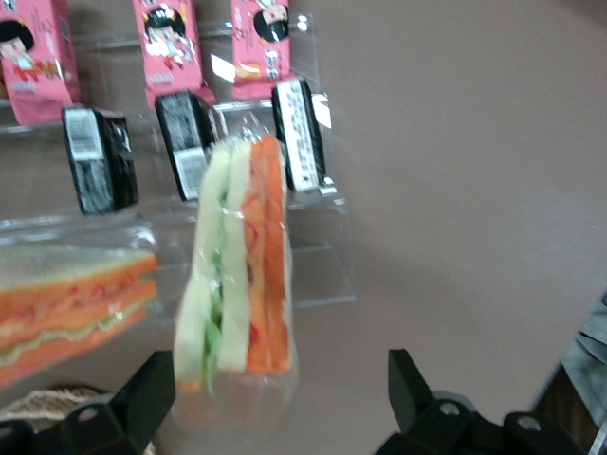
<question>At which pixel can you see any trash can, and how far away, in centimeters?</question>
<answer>The camera can't see the trash can from here.</answer>
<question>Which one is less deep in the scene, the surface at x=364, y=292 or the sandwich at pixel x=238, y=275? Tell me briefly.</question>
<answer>The sandwich at pixel x=238, y=275.</answer>
